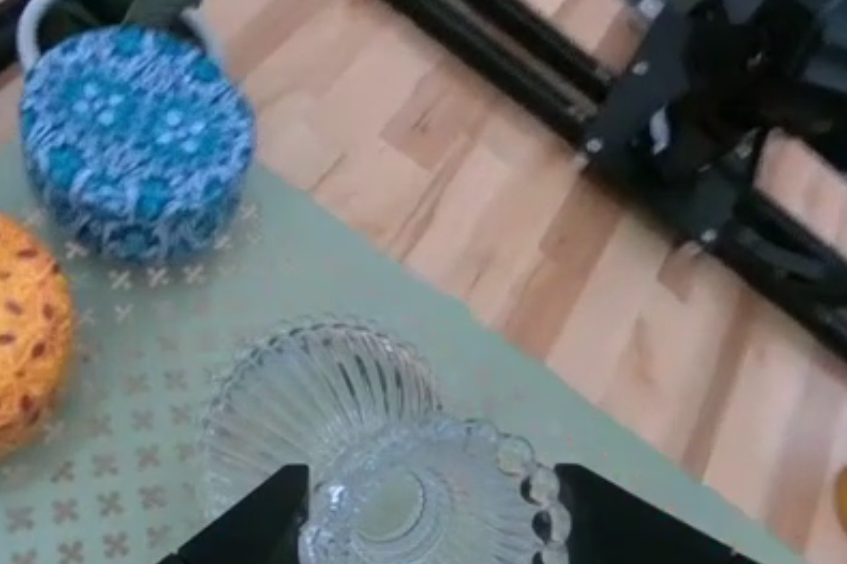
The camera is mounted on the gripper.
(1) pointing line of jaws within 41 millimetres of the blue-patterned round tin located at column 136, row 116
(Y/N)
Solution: N
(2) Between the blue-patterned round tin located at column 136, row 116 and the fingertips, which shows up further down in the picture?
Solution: the fingertips
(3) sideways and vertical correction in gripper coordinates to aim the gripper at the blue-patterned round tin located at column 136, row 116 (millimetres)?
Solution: 77 millimetres to the left; 59 millimetres up
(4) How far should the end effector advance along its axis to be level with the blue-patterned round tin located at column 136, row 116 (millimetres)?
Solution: 111 millimetres
